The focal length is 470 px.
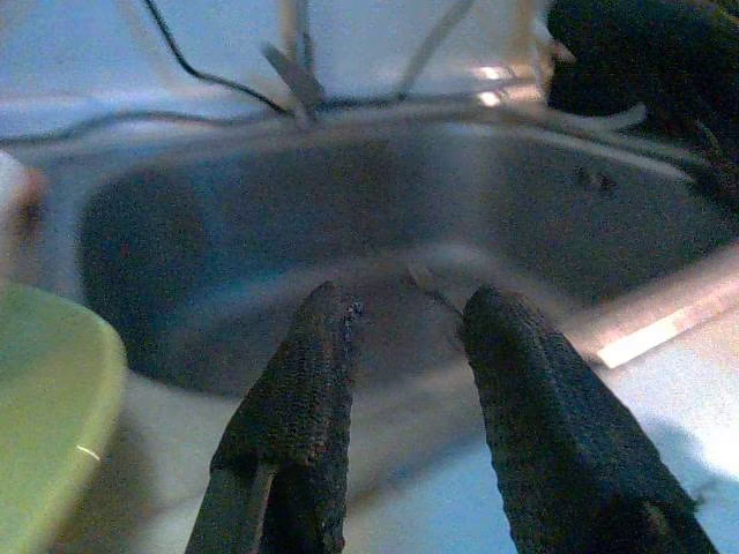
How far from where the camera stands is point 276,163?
46.7 centimetres

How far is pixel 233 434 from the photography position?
2.55 inches

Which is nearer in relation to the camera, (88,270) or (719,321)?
(719,321)

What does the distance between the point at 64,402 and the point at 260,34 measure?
1.535ft

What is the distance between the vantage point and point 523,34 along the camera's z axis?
644 millimetres

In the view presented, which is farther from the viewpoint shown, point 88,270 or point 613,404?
point 88,270

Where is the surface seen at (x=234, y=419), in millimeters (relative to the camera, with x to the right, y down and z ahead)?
(-19, 21, 67)

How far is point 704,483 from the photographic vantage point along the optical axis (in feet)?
0.417

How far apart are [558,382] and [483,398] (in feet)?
0.074

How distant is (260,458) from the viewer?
0.060 m

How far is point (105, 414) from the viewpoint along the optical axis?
0.377 feet

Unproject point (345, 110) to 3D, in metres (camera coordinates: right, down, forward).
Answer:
(-0.029, -0.198, 0.562)

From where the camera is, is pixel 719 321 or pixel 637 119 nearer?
pixel 719 321

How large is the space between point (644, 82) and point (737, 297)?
363 mm

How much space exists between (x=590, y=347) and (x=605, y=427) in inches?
4.88

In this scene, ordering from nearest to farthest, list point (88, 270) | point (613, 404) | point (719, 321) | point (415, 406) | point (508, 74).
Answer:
point (613, 404)
point (415, 406)
point (719, 321)
point (88, 270)
point (508, 74)

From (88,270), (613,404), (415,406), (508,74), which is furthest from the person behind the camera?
(508,74)

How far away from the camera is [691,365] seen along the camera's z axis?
165 mm

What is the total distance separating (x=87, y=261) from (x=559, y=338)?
0.294 metres

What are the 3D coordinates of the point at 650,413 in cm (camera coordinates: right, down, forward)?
(8.9, 4.4, 14.6)

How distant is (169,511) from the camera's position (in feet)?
0.386

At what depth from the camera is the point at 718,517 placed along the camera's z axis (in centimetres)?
11.9

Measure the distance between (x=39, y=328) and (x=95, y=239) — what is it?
0.655ft
